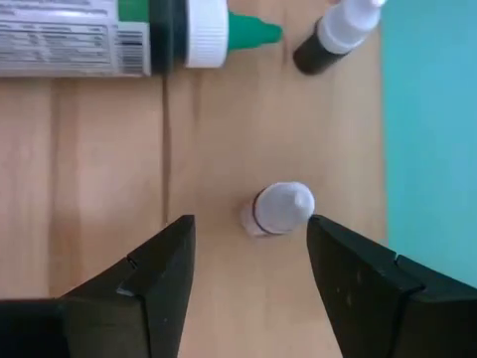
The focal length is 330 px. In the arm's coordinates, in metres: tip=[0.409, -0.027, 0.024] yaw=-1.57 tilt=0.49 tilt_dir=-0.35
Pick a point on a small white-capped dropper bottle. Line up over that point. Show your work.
Small white-capped dropper bottle: pixel (278, 208)
Where the gripper would land: (240, 228)
Offset right in the image ≈ 0.008 m
Offset up in the image ≈ 0.009 m
Image right, in the arm's axes = (cos(yaw), sin(yaw)) = (cos(-1.57), sin(-1.57)) = (0.001, -1.000)
Image up, in the arm's axes = (-sin(yaw), cos(yaw)) = (1.000, 0.001)
Move = offset right · image right + offset up · image up = 0.008 · (0.001, -1.000) + 0.009 · (1.000, 0.001) = (0.009, -0.008) m
Goal = tip + move = (0.409, -0.027) + (0.009, -0.008) = (0.418, -0.035) m
Length of the move = √(0.009² + (-0.008)²) = 0.012 m
Already lined up (within 0.02 m)? 0.012 < 0.02, so yes
